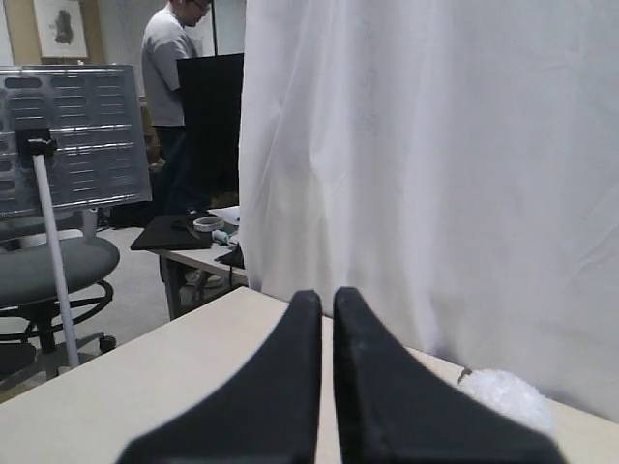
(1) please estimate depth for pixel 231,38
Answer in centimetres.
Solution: roughly 388.5 cm
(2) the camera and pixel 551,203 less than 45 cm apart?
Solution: no
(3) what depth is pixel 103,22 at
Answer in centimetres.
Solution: roughly 465.0 cm
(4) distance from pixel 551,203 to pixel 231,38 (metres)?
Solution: roughly 3.644 m
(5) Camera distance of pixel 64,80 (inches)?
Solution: roughly 36.2 in
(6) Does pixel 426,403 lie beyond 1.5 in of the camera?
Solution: yes
